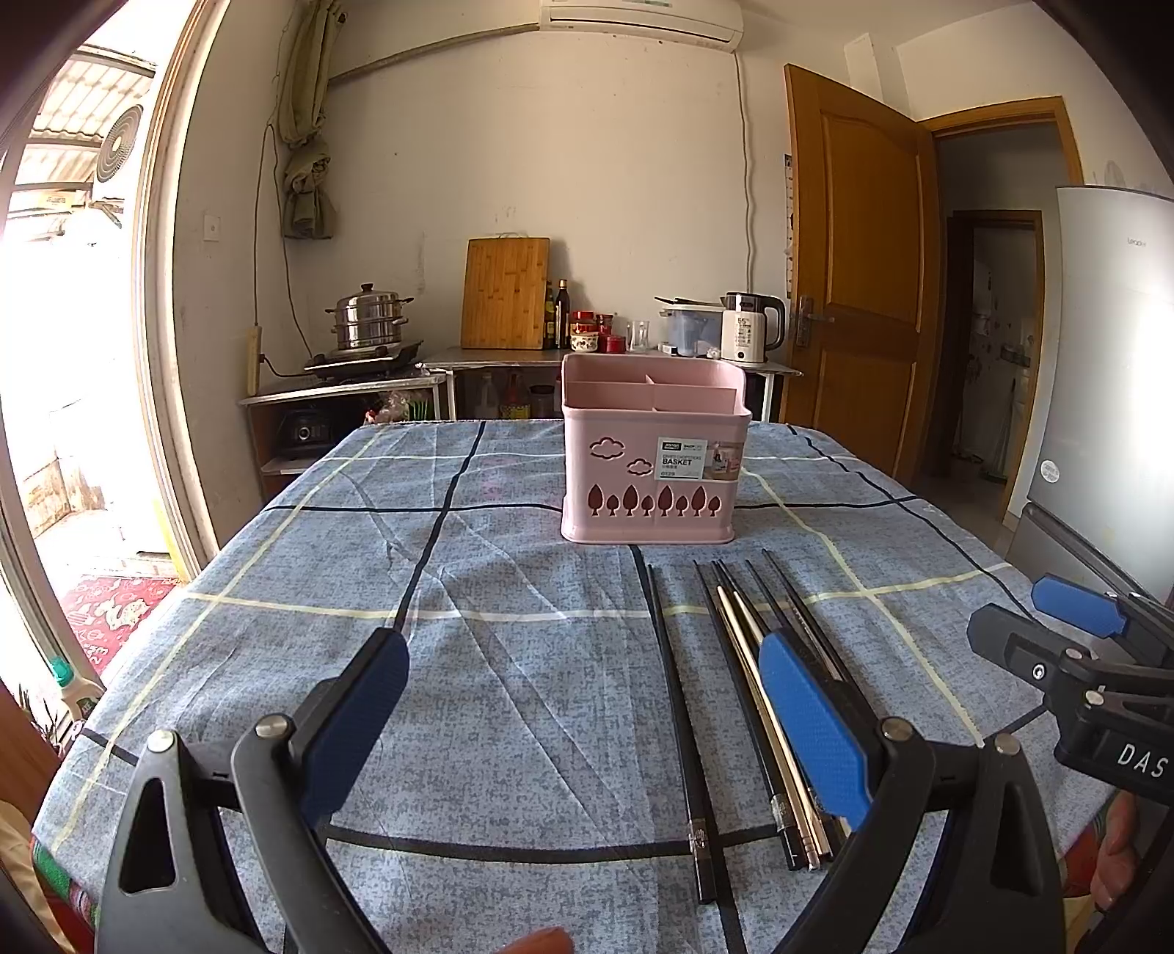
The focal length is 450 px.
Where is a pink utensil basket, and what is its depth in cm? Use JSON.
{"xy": [650, 470], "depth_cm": 34.3}
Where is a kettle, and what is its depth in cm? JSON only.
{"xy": [749, 327], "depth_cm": 124.3}
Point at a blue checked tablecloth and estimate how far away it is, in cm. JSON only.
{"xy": [478, 661], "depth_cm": 23.6}
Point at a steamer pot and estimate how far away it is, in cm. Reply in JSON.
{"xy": [367, 320], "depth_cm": 125.1}
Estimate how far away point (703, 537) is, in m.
0.363
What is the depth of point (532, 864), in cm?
13.1
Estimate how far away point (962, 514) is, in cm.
200.6
